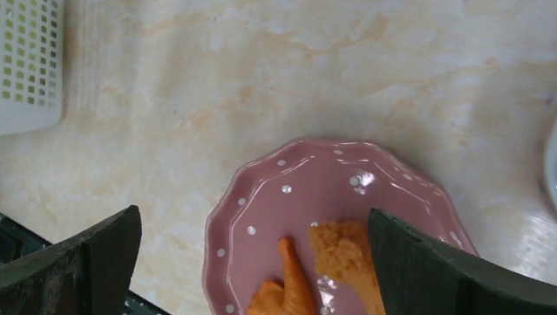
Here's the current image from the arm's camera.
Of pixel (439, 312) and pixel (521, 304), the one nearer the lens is pixel (521, 304).
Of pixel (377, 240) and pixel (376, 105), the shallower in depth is pixel (377, 240).
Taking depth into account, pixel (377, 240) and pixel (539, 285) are 61 mm apart.
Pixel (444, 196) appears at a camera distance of 231 mm.
